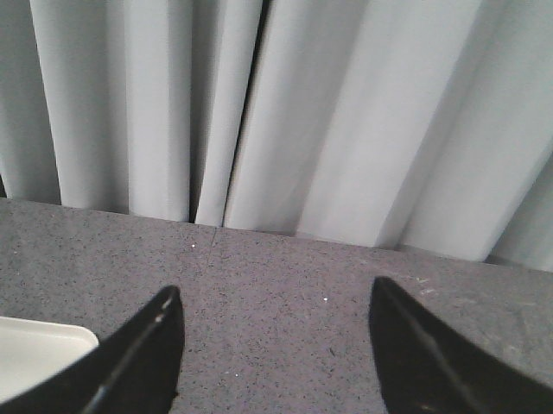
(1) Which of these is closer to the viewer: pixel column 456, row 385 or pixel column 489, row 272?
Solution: pixel column 456, row 385
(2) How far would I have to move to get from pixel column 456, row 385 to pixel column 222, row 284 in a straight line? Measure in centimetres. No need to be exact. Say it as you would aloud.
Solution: fifty-one centimetres
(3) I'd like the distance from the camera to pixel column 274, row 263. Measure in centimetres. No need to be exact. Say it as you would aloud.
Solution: sixty centimetres
